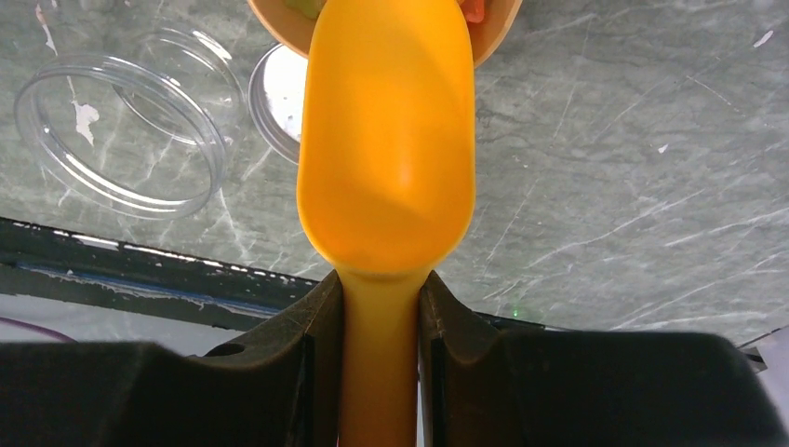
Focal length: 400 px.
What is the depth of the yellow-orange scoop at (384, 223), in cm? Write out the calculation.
True size ≈ 5.1 cm
Edges: (301, 223), (467, 223)
Apparent size = 467 - 301 = 166 px
Distance from the camera = focal length * true size / apparent size = 400 * 5.1 / 166 = 12.3 cm
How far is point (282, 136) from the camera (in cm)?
24.3
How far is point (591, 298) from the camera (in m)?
0.36
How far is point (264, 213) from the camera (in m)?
0.30
